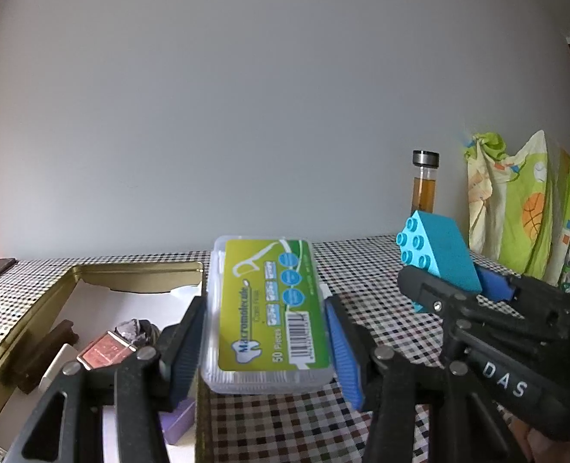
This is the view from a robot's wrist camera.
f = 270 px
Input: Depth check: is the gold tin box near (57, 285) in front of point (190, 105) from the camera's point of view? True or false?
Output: true
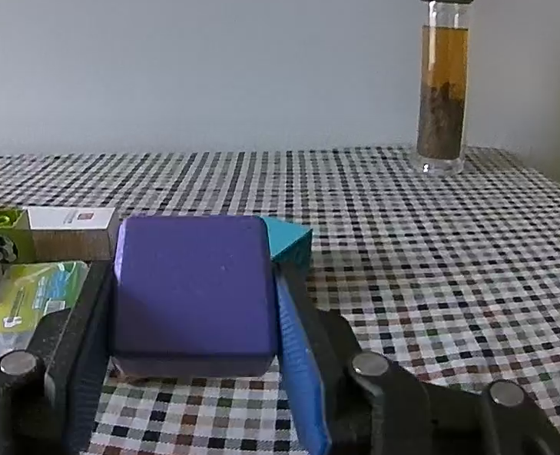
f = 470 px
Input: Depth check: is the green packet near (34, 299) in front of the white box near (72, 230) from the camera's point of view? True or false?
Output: true
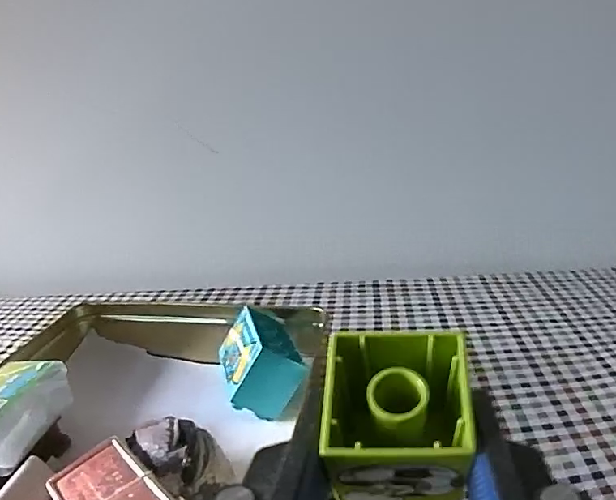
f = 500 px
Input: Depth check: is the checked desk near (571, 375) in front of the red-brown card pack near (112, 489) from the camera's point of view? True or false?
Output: false
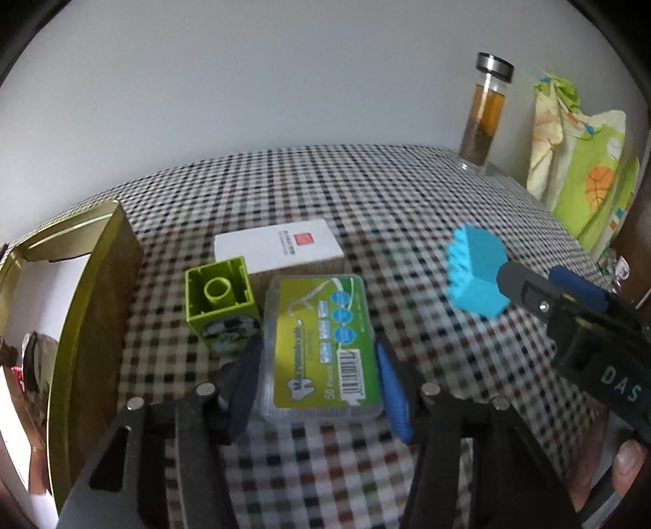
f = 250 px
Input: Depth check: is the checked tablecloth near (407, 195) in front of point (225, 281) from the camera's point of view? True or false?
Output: false
